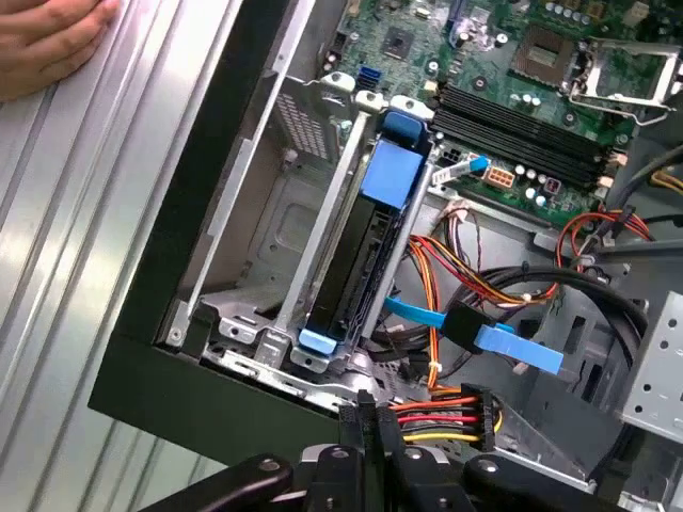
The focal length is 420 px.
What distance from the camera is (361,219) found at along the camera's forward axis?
0.20 m

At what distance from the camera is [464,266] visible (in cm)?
27.2

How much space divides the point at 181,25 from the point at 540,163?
31.7cm

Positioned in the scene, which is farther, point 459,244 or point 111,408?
point 459,244

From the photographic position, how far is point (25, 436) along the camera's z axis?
0.36 m

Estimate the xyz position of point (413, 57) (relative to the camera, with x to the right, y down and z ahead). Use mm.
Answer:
(57, -162, 332)

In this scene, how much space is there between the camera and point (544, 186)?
1.051ft

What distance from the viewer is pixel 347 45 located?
329 millimetres

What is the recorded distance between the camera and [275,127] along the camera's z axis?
279mm

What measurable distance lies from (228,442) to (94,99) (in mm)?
325

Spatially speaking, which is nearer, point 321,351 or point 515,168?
point 321,351

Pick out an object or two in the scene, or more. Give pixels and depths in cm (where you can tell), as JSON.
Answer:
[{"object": "disk", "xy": [347, 257], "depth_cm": 19.5}, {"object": "blue data cable", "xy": [502, 346]}]

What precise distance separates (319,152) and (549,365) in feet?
0.73

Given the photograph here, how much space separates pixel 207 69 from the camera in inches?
13.97

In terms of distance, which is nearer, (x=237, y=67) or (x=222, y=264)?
(x=237, y=67)

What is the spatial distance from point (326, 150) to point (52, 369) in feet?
0.97

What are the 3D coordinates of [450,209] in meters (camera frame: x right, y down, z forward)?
(0.085, -0.040, 0.327)

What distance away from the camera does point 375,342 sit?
0.954 ft
